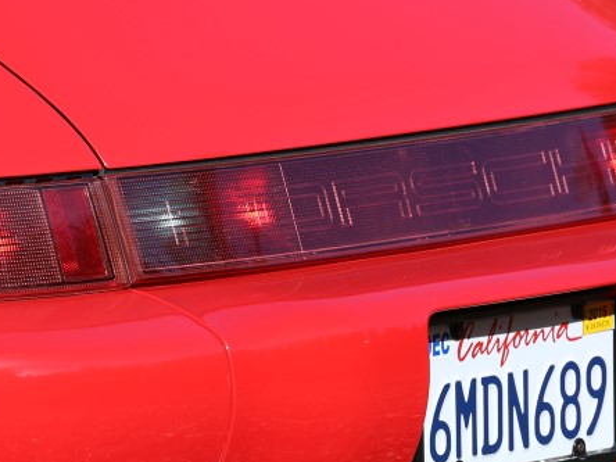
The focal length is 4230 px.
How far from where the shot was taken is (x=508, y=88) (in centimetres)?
589

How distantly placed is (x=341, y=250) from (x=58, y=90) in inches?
18.2

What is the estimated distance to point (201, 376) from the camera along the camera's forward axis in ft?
17.0

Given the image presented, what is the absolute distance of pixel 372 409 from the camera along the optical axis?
5438 millimetres

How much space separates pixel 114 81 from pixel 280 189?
0.87ft

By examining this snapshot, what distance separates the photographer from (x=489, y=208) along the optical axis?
5.82m

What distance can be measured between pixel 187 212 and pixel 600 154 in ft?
2.82

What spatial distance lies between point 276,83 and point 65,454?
740 millimetres

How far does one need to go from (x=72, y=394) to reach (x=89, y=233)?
1.01ft

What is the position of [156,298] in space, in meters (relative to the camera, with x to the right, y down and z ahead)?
(-0.19, 0.09, 5.32)

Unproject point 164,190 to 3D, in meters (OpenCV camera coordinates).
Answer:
(-0.18, -0.05, 5.40)

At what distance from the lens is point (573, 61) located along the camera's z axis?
6087mm

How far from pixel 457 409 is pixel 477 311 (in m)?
0.14

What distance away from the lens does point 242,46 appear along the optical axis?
5.68 metres

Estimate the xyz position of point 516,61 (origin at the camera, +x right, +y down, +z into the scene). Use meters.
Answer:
(0.29, -0.24, 5.97)

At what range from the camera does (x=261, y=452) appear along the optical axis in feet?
17.5

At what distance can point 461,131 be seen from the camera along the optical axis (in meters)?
5.78

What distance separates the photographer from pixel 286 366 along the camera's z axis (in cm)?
529
